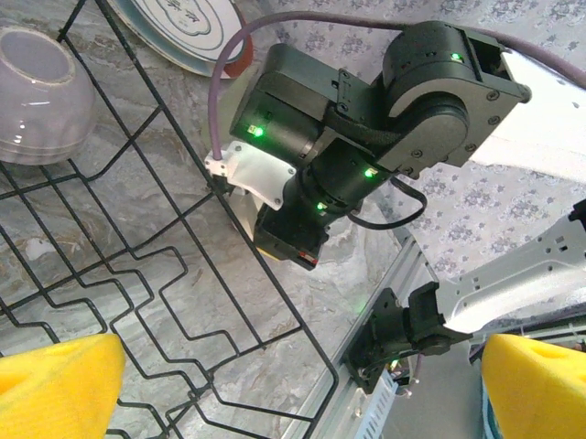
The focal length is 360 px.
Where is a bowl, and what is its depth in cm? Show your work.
Pixel: (48, 93)
Endpoints: (48, 37), (48, 163)
Apparent size = 163 - 37 = 126 px
True size ~ 9.7 cm
Depth = focal length * true size / apparent size = 360 * 9.7 / 126 = 27.7 cm
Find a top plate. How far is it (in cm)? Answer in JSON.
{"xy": [200, 27], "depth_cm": 52.6}
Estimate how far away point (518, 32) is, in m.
0.606
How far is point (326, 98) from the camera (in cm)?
22.0
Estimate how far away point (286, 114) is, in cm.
23.2
